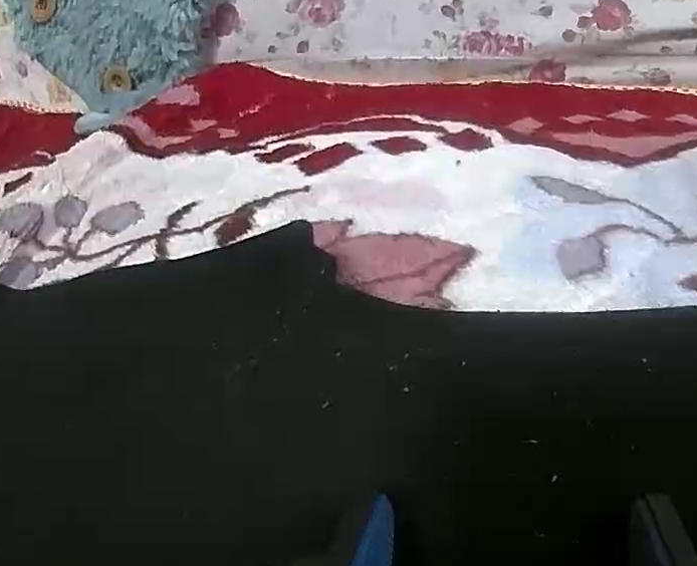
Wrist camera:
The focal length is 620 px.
Find a floral blanket. Give the pixel, then the depth in cm. If it isn't there, say "NOT_FOUND".
[618, 211], 20.9 centimetres
